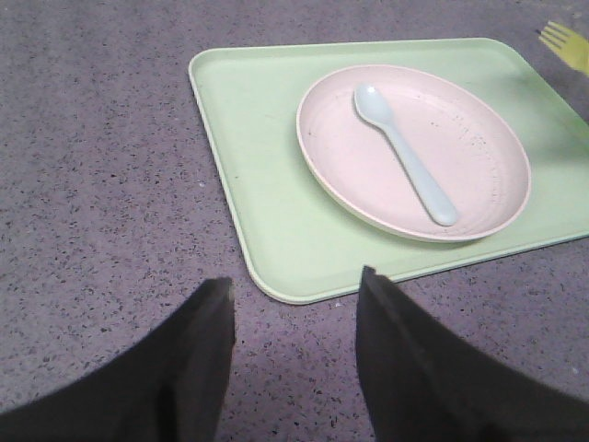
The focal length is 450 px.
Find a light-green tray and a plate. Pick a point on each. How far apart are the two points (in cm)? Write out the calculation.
Light-green tray: at (307, 249), depth ≈ 32.1 cm
Plate: at (467, 146), depth ≈ 41.4 cm
Offset across the image ≈ 17.0 cm
Depth offset = 41.4 - 32.1 = 9.3 cm
Straight-line distance = √(offset across the image² + depth offset²) = √(17.0² + 9.3²) = 19.4 cm
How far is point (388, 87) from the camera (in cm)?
43.8
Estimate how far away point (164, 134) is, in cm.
36.7
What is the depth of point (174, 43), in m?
0.45
